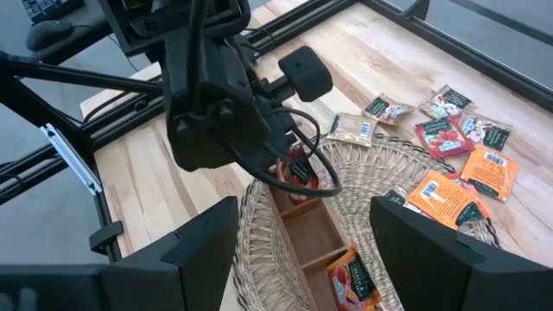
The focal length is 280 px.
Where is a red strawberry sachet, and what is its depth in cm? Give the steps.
Location: (446, 142)
Endpoints: (422, 142), (462, 132)
Size in the image = √((462 - 422)² + (142 - 132)²) = 41 px
True size ≈ 6.7 cm
Depth = focal length × true size / size in the image = 280 × 6.7 / 41 = 45.8 cm
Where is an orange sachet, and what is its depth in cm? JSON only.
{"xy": [490, 169], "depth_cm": 42.1}
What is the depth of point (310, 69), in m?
0.28
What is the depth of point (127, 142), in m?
0.60
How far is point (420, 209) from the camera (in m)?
0.41
